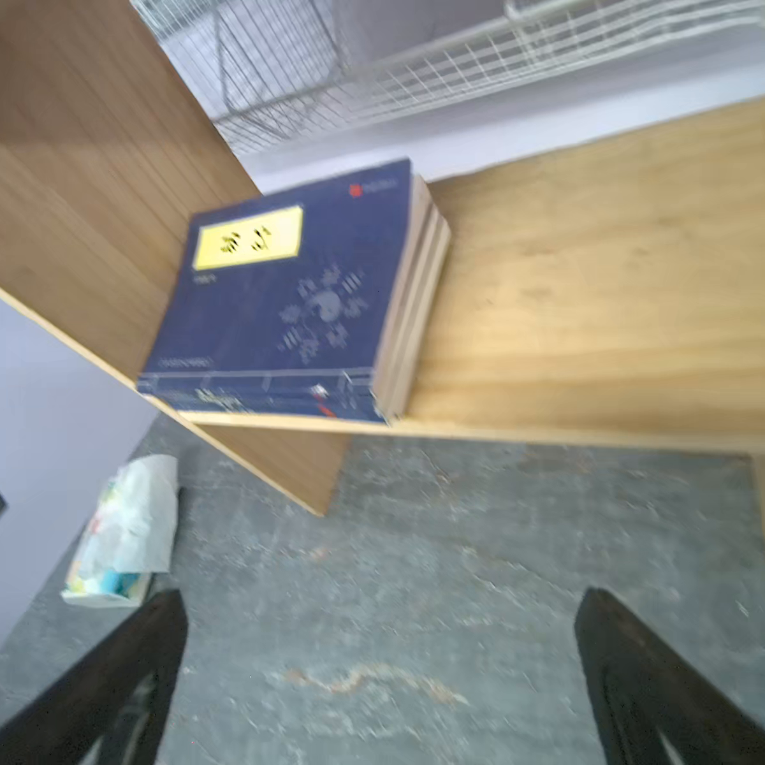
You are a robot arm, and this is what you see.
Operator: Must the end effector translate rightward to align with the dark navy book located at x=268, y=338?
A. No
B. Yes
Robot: A.
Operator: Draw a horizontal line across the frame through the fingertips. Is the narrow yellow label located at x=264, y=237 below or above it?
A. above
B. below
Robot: A.
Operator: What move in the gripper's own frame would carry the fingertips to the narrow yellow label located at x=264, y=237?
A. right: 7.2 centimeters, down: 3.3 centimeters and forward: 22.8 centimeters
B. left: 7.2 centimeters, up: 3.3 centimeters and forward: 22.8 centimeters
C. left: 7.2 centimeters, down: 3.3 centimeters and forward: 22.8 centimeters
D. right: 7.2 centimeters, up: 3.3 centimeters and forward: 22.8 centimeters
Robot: B.
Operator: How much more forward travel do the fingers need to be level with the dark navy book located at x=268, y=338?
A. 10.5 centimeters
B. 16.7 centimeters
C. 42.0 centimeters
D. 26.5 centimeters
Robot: B.
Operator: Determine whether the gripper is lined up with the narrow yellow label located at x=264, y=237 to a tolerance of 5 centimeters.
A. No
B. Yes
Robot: A.
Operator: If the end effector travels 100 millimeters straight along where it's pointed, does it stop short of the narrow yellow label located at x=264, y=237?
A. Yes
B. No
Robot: A.
